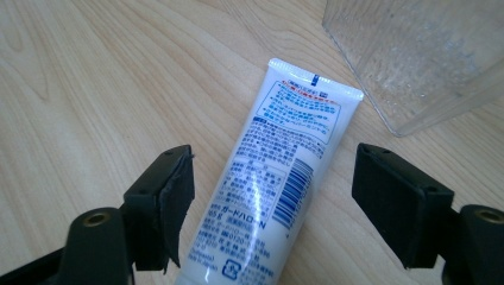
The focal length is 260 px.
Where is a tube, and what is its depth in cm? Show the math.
Pixel: (279, 172)
Edges: (225, 169), (309, 205)
Span in pixels = √((309 − 225)² + (205 − 169)²) = 91 px
Physical span ≈ 4.4 cm
Depth = focal length × physical span ÷ span in pixels = 260 × 4.4 ÷ 91 = 12.6 cm
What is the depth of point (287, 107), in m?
0.145
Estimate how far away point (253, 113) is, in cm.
14.1
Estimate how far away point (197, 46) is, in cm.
17.8
